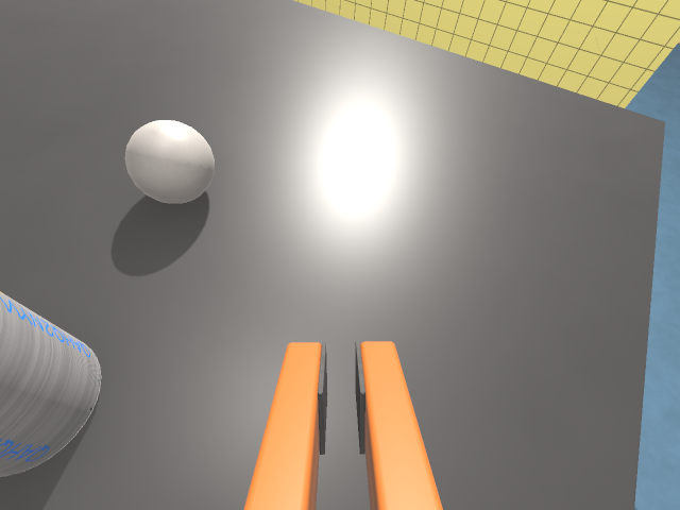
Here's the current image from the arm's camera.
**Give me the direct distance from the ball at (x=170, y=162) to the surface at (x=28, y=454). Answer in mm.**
157

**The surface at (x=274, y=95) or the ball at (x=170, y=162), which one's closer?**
ball at (x=170, y=162)

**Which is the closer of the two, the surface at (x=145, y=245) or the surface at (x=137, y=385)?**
surface at (x=137, y=385)

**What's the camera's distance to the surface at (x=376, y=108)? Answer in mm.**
328

